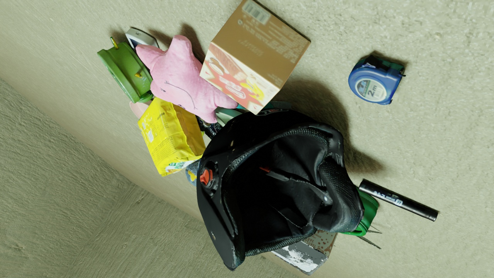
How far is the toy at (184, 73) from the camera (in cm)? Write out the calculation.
Edge pixels: (150, 45), (210, 123)
Real size across the line of sight ≈ 17.0 cm
Apparent size = √((210 − 150)² + (123 − 45)²) = 98 px
Focal length ≈ 350 px
Depth = focal length × real size ÷ apparent size = 350 × 17.0 ÷ 98 = 60.7 cm
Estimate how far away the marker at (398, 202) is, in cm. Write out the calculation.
Edge pixels: (360, 183), (436, 217)
Real size across the line of sight ≈ 14.6 cm
Apparent size = √((436 − 360)² + (217 − 183)²) = 83 px
Depth = focal length × real size ÷ apparent size = 350 × 14.6 ÷ 83 = 61.6 cm
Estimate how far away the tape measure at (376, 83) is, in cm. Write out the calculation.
Edge pixels: (351, 71), (397, 87)
Real size across the line of sight ≈ 5.3 cm
Apparent size = √((397 − 351)² + (87 − 71)²) = 49 px
Depth = focal length × real size ÷ apparent size = 350 × 5.3 ÷ 49 = 37.9 cm
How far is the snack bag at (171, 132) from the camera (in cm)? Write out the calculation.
Edge pixels: (155, 97), (184, 167)
Real size across the line of sight ≈ 16.7 cm
Apparent size = √((184 − 155)² + (167 − 97)²) = 76 px
Depth = focal length × real size ÷ apparent size = 350 × 16.7 ÷ 76 = 76.9 cm
